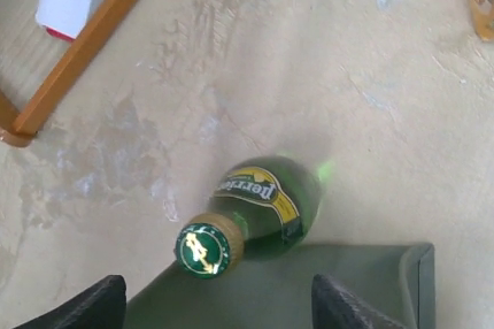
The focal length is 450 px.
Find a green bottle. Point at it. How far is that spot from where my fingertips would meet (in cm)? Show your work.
Where the fingertips would meet: pixel (217, 284), depth ≈ 14.8 cm
Green bottle: pixel (263, 205), depth ≈ 23.9 cm
Forward = object depth − fingertip depth = 23.9 − 14.8 = 9.1 cm
Right of the fingertips ≈ 1.9 cm
Down from the fingertips ≈ -2.7 cm
Straight-line distance = √(forward² + right² + down²) = √(9.1² + 1.9² + (-2.7)²) = 9.7 cm
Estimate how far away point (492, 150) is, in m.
0.323
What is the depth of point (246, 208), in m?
0.228
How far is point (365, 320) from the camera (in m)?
0.102
